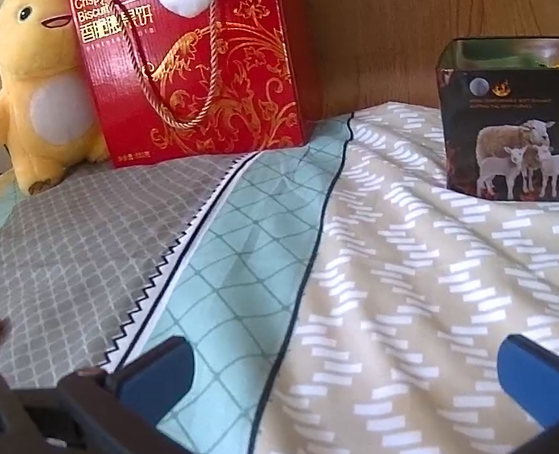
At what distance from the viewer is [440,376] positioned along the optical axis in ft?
0.567

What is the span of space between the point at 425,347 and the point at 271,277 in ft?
0.307

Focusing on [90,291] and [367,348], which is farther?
[90,291]

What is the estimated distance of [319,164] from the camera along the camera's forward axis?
0.368 meters

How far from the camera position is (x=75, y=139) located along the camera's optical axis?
46.5 cm

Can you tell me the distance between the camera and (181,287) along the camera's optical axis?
257 mm

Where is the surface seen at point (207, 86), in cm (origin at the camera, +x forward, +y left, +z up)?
(41.0, 6.5, 12.1)

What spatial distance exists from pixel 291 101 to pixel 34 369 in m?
0.288

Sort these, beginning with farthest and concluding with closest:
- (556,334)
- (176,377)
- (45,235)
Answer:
1. (45,235)
2. (556,334)
3. (176,377)

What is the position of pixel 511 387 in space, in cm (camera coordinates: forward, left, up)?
(11.8, -6.3, -4.5)

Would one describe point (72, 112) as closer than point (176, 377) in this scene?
No

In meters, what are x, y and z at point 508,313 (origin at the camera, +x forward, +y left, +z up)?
(0.187, -0.096, -0.037)

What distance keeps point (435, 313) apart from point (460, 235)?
52 millimetres

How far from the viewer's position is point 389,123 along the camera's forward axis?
40.6cm

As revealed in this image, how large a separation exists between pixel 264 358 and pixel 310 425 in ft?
0.130

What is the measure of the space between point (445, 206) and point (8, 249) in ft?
1.092

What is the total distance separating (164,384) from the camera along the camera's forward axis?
4.68 inches

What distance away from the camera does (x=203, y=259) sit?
10.70 inches

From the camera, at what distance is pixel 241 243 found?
280mm

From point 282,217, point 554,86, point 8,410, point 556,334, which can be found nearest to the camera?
point 8,410

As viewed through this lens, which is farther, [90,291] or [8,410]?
[90,291]

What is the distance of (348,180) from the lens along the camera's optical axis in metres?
0.333

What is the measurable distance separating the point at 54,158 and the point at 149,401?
0.425m
